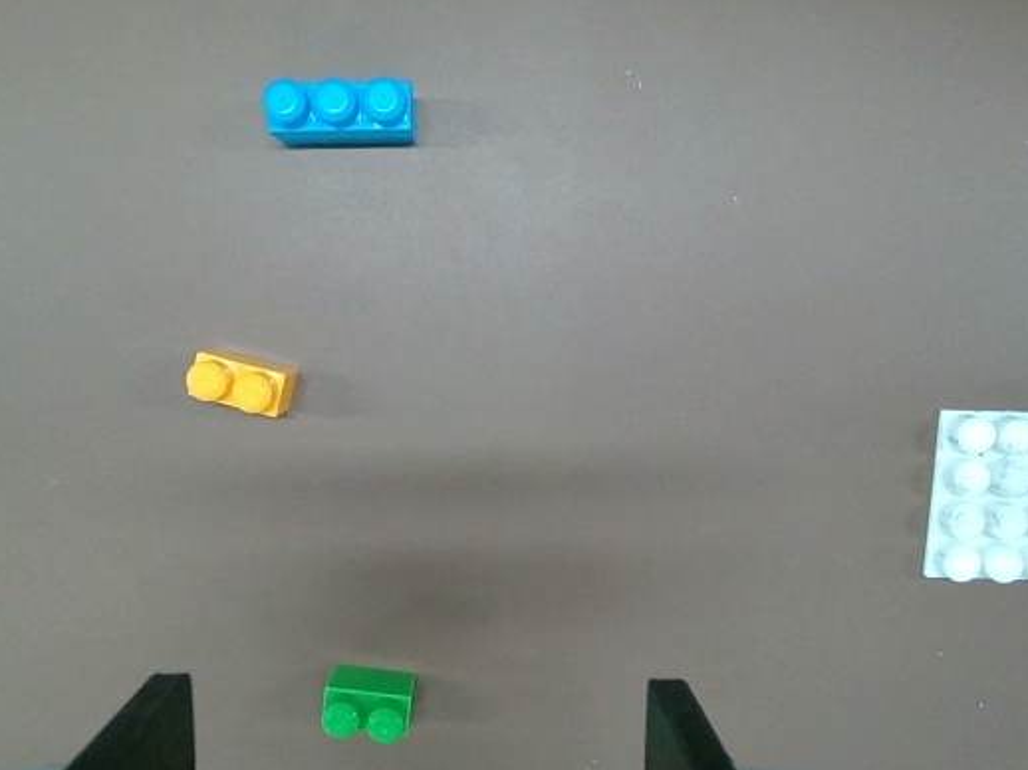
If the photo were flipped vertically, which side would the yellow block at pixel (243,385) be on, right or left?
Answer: Left.
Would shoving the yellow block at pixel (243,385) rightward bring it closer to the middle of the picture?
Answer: Yes.
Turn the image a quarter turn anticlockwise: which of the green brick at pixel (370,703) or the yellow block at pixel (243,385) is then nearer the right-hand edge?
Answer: The green brick.
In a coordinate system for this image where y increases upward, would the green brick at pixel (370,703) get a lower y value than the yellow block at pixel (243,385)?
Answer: Yes.
